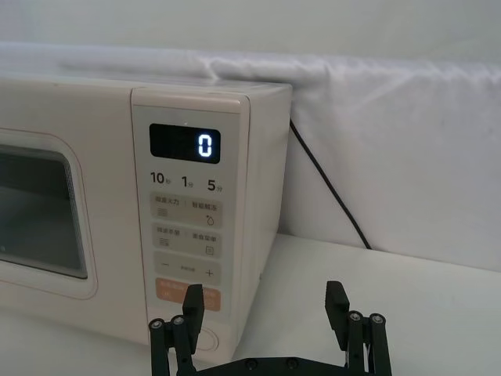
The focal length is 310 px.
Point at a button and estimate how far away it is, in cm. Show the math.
Location: (199, 270)
Opposite edges: (154, 261), (220, 275)
Span in the image = sqrt((220 - 154)**2 + (275 - 261)**2) = 67 px
Physical span ~ 5.8 cm
Depth = focal length * physical span / span in the image = 310 * 5.8 / 67 = 26.8 cm
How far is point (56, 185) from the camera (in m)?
0.261
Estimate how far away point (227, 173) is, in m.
0.216
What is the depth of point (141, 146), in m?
0.224
